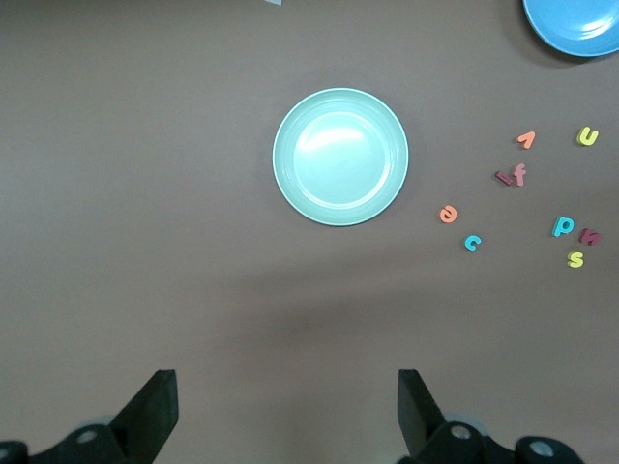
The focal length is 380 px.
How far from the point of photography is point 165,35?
0.549 meters

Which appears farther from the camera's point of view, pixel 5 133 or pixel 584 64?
pixel 5 133

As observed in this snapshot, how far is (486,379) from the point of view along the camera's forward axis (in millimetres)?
614

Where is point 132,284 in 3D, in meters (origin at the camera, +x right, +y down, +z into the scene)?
(-0.293, 0.079, 0.606)

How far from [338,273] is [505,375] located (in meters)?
0.325

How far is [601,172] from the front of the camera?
1.843ft

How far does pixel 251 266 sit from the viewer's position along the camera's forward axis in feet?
1.956

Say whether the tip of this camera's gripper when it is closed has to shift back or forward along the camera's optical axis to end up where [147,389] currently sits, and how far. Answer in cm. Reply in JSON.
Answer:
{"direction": "back", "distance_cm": 3.4}

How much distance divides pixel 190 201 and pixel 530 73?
545 mm

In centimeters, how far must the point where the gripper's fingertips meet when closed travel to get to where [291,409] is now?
52.0

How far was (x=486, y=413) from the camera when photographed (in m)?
0.623

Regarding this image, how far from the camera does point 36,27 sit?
55.2cm

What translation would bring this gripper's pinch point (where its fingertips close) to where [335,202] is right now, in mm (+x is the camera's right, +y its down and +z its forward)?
(45, -113, 407)

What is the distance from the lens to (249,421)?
0.636 m

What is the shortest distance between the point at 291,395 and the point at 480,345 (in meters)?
0.321

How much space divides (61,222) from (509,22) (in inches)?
29.32

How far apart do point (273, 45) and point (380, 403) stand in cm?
59.1

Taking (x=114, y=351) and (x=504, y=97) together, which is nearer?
(x=504, y=97)

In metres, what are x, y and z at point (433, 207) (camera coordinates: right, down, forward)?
(0.187, -0.045, 0.578)

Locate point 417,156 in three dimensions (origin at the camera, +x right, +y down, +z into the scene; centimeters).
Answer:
(15.9, -12.2, 56.8)

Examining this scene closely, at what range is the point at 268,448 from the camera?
642 mm

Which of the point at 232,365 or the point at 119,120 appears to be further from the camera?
the point at 232,365

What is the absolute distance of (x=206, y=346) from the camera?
2.027 feet

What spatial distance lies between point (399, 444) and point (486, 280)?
314 mm

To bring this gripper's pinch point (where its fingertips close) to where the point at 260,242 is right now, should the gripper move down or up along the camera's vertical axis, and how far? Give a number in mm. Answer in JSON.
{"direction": "up", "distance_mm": 53}
